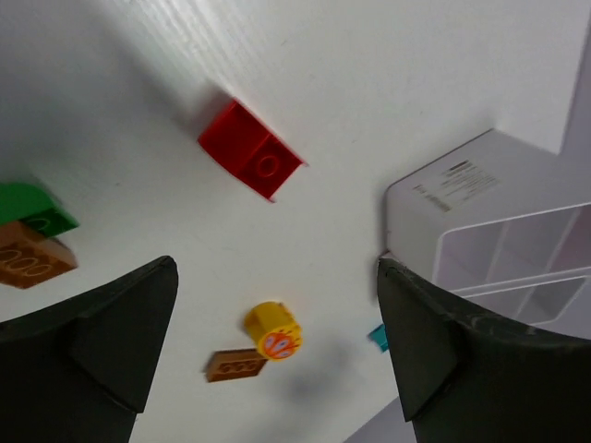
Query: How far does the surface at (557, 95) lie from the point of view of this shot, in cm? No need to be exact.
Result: Estimated at 38cm.
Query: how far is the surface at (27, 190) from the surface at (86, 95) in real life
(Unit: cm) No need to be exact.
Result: It comes to 5cm.
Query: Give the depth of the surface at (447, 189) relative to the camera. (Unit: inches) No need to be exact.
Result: It's about 12in away.
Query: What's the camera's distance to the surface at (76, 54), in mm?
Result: Approximately 164mm.
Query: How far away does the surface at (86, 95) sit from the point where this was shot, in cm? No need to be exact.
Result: The depth is 18cm.
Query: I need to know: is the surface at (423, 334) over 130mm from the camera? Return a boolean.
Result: False
